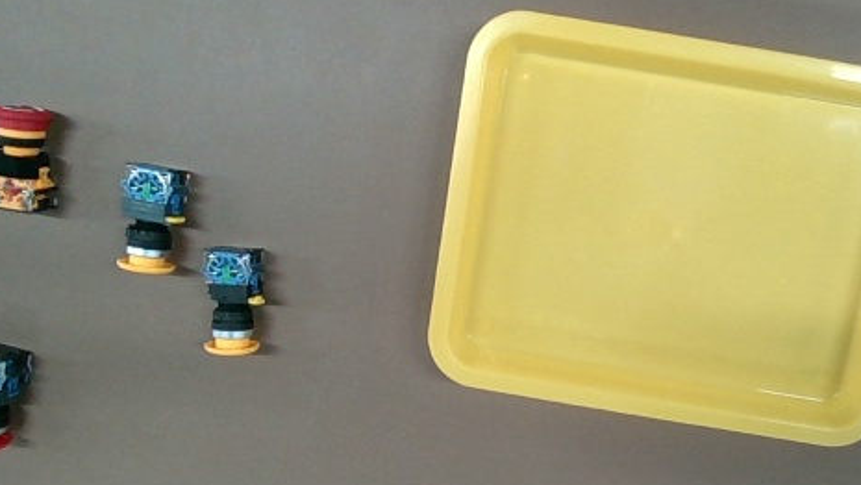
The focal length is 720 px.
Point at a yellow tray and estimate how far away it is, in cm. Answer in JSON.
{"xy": [691, 400], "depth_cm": 52.6}
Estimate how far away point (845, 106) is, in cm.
50.2
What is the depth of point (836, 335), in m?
0.53
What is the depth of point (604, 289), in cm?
53.2
